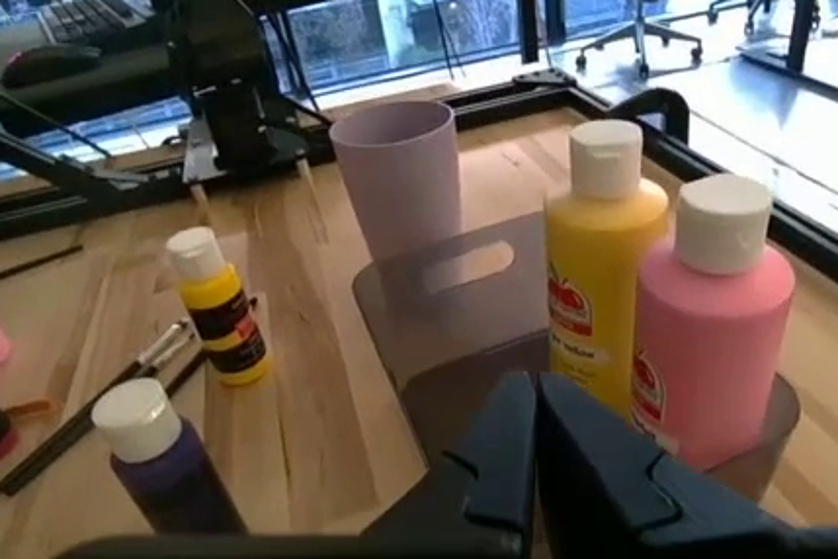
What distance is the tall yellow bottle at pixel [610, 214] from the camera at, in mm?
239mm
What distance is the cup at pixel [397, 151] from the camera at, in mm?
358mm
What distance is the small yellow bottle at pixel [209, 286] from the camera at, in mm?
359mm
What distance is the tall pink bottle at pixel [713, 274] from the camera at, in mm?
196mm
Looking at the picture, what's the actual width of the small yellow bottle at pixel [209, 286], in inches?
1.3in
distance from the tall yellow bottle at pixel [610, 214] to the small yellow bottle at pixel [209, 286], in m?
0.238m
